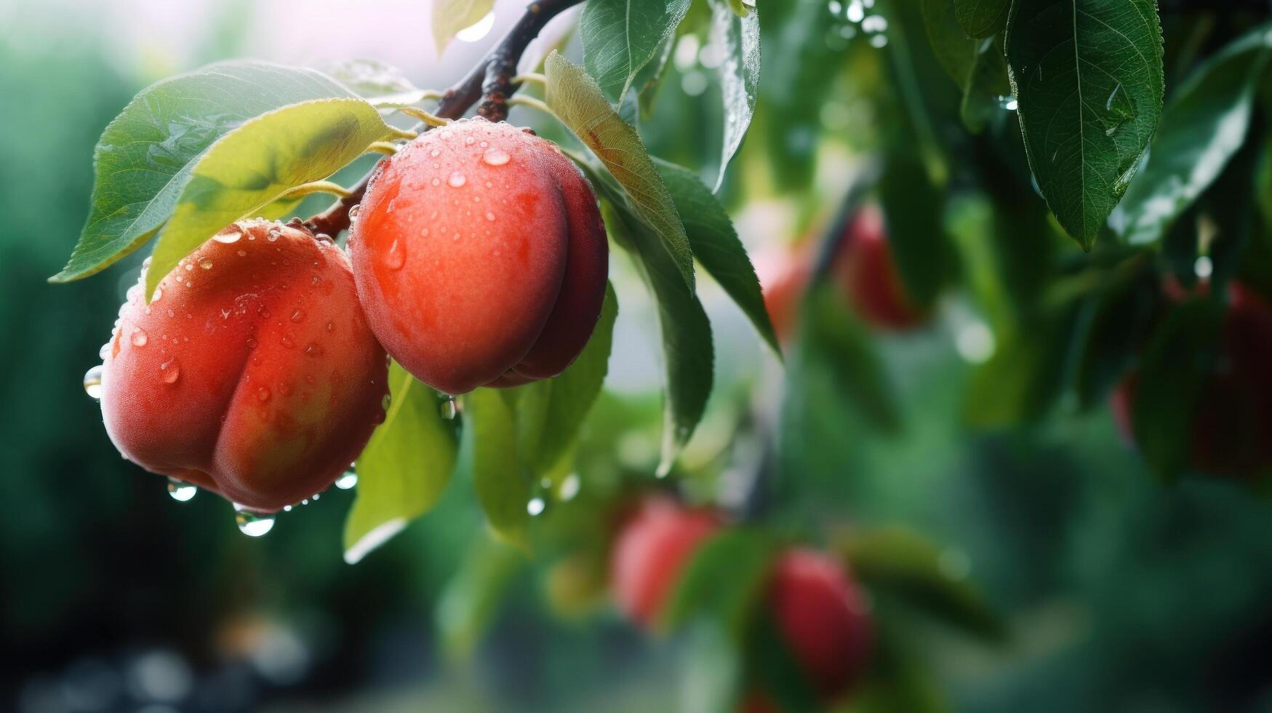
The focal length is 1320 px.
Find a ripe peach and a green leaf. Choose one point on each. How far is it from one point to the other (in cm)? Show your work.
Ripe peach: pixel (247, 368), depth ≈ 30.9 cm
Green leaf: pixel (174, 148), depth ≈ 29.8 cm
Offset in the image plane ≈ 5.1 cm
Depth offset = 30.9 - 29.8 = 1.1 cm
Distance = sqrt(offset in the image plane^2 + depth offset^2) = sqrt(5.1^2 + 1.1^2) = 5.2 cm
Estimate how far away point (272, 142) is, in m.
0.28
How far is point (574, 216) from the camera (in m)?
0.30
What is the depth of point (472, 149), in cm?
30.0
